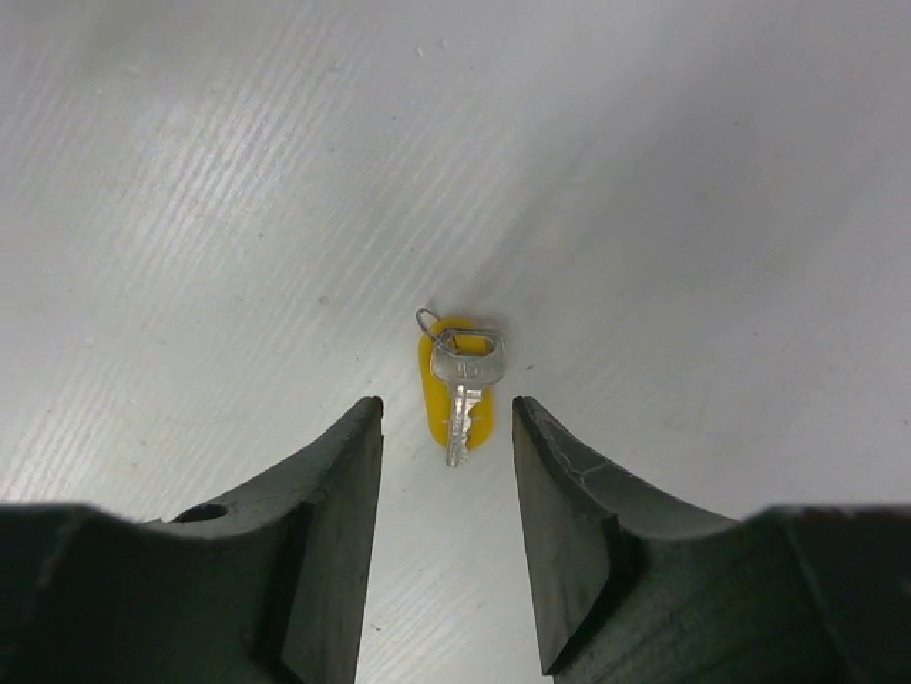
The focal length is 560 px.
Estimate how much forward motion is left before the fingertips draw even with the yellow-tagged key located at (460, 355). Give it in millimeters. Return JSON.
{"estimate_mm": 27}
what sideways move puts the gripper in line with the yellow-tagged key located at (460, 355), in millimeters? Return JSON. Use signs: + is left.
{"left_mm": -4}
